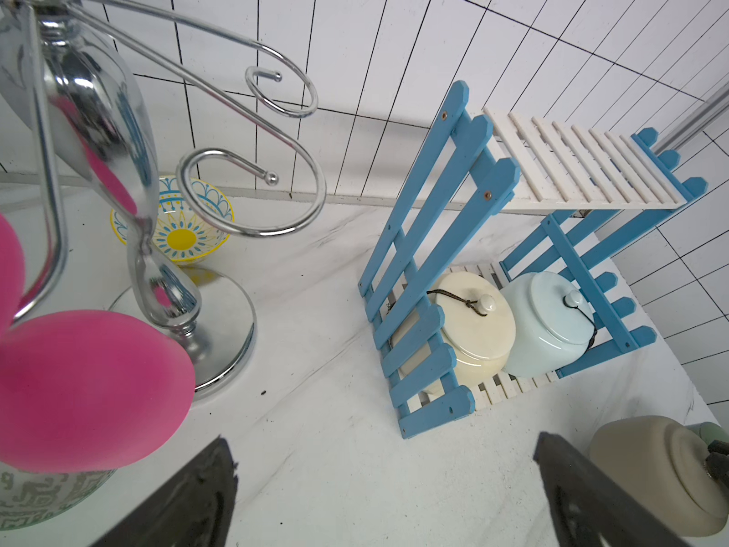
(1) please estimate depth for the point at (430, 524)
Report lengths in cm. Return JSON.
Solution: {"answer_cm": 33}
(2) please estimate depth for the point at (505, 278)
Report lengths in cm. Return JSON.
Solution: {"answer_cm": 56}
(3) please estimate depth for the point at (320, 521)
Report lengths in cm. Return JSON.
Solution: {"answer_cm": 31}
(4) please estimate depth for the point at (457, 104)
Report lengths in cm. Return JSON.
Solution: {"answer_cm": 23}
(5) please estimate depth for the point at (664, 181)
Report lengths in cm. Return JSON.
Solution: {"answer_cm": 30}
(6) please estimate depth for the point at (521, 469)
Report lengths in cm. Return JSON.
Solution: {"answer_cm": 40}
